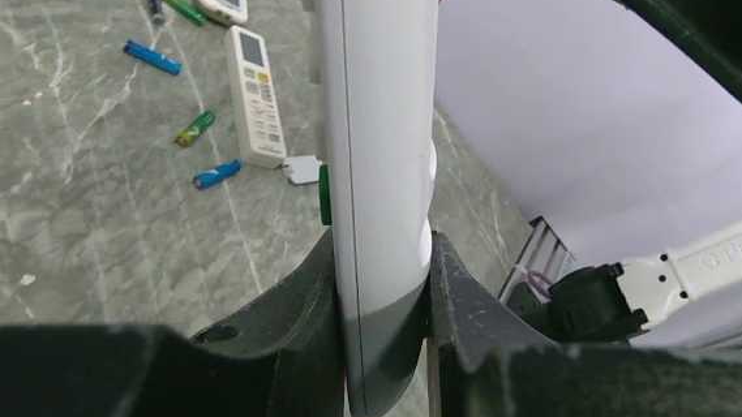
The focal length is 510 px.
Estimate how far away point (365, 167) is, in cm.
8.1
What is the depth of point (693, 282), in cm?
45.0
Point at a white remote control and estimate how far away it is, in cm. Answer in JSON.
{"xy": [262, 146], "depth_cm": 42.9}
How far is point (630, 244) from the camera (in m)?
0.780
